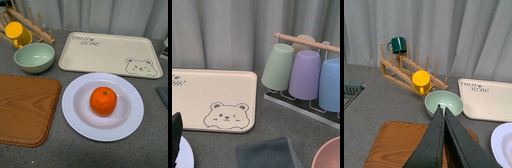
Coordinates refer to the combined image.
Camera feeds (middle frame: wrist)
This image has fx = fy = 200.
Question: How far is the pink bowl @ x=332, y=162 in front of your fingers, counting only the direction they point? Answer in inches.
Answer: 5.9 inches

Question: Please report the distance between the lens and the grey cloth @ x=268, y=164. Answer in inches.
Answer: 15.7 inches

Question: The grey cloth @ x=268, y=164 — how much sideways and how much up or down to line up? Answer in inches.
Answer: 1.5 inches to the right, 11.3 inches down

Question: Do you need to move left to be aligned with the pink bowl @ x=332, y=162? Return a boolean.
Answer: false

